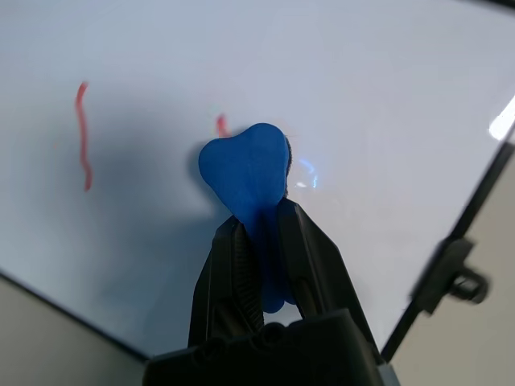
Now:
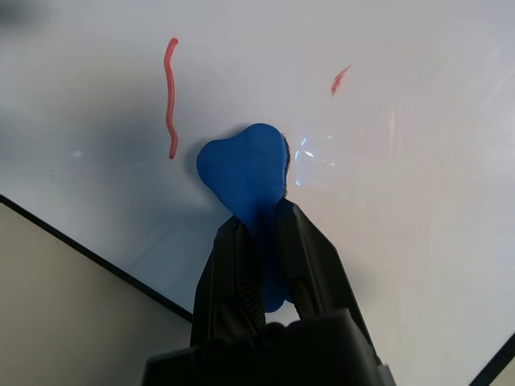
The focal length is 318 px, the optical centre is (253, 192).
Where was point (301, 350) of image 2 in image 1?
on the gripper
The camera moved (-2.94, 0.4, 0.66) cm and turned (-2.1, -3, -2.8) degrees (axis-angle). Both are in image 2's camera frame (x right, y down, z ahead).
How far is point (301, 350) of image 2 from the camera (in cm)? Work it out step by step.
In image 1: it moves with the camera, so can't triangulate
Depth by eye ≈ 6.1 cm
